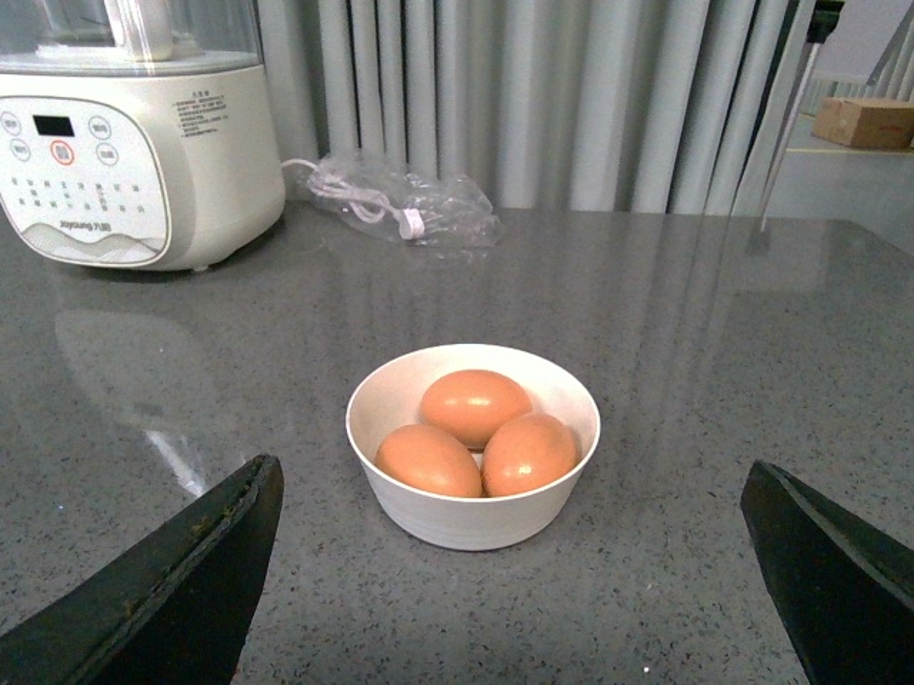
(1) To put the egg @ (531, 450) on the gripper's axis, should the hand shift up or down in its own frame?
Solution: down
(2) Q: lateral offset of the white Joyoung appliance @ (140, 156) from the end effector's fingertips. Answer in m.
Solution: left by 0.250 m
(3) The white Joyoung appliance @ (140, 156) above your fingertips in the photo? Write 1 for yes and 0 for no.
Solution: 1
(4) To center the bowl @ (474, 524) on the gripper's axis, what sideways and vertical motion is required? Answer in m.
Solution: left by 0.001 m / down by 0.111 m
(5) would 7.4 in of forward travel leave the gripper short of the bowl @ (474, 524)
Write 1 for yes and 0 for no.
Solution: 0
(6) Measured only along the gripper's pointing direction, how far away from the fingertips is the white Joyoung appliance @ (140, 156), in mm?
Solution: 367 mm
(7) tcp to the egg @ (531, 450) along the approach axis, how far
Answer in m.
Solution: 0.117 m
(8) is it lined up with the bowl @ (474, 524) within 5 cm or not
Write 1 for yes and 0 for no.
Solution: 0
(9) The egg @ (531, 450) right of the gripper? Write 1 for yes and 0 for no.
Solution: 1
